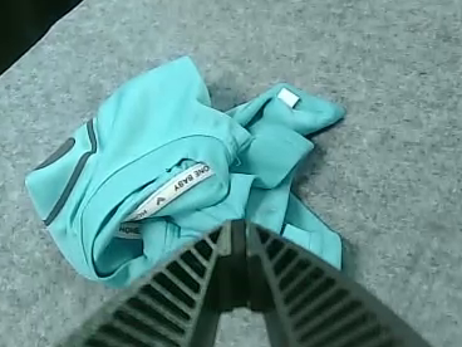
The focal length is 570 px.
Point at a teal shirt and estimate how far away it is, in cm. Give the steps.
Location: (157, 143)
Endpoints: (26, 183), (301, 159)
Apparent span = sqrt((301 - 26)^2 + (183 - 159)^2) = 276 px
Physical span: about 16.7 cm
Distance from the camera = focal length * physical span / apparent span = 570 * 16.7 / 276 = 34.5 cm
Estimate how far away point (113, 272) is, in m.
0.326
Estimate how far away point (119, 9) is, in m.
0.496
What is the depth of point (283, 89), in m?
0.392
